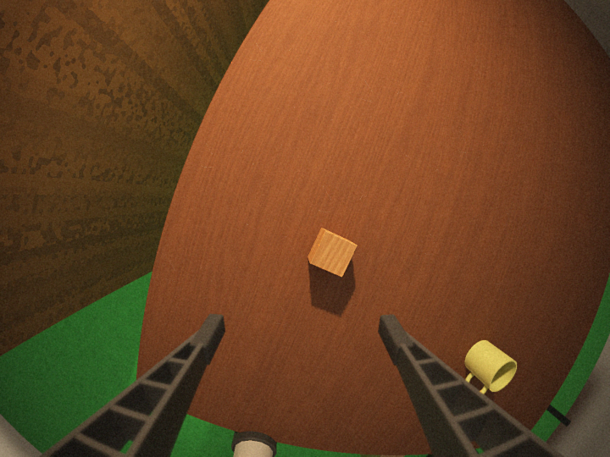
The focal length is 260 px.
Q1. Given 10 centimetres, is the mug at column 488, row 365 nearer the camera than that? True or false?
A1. False.

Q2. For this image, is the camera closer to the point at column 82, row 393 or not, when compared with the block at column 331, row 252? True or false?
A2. False.

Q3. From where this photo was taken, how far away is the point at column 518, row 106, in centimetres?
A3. About 36.4 centimetres.

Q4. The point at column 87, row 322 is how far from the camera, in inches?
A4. About 48.0 inches.

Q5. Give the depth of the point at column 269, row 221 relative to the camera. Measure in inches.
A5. About 14.2 inches.

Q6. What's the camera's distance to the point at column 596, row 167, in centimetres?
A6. About 39.3 centimetres.

